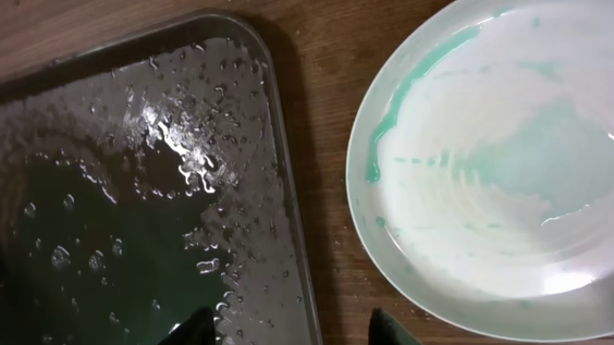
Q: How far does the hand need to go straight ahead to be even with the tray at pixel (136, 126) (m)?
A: Estimated 0.191m.
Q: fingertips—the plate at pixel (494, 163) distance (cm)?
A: Looks like 16.5cm.
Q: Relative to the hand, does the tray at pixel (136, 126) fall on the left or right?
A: Hmm, left.
